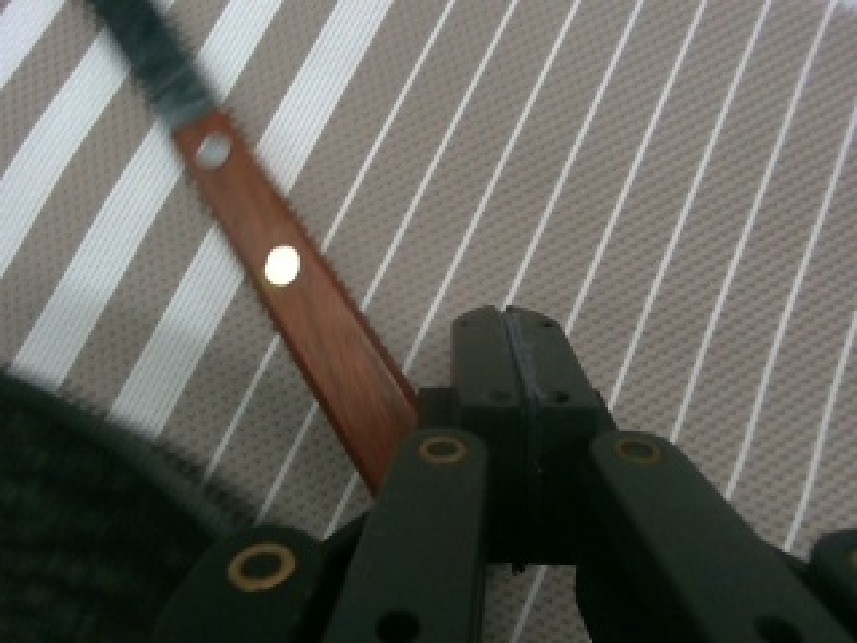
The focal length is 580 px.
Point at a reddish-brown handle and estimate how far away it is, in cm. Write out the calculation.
Pixel: (362, 389)
Opposite edges: (270, 313), (333, 277)
Span in the image = sqrt((333 - 270)^2 + (313 - 277)^2) = 73 px
Actual span ≈ 1.4 cm
Distance = focal length * actual span / span in the image = 580 * 1.4 / 73 = 11.1 cm
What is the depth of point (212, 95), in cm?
12.1
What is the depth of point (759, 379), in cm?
11.3
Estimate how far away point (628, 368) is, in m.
0.113
